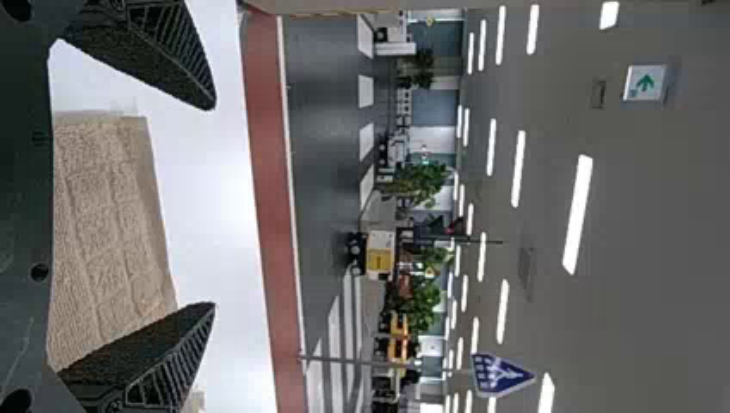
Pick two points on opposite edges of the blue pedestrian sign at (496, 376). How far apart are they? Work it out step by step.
Real size ≈ 49.6 cm
Edges: (474, 376), (534, 376)
Size in pixels = 534 − 474 = 60 px
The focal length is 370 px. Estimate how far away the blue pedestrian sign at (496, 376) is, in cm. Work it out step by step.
Distance from the camera = focal length × real size ÷ size in pixels = 370 × 49.6 ÷ 60 = 305.9 cm
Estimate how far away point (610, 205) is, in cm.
321.4
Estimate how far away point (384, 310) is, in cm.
1034.1
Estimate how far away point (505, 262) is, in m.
6.883
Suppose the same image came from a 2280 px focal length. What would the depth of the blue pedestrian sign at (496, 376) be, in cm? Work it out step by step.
Distance from the camera = focal length × real size ÷ size in pixels = 2280 × 49.6 ÷ 60 = 1884.8 cm
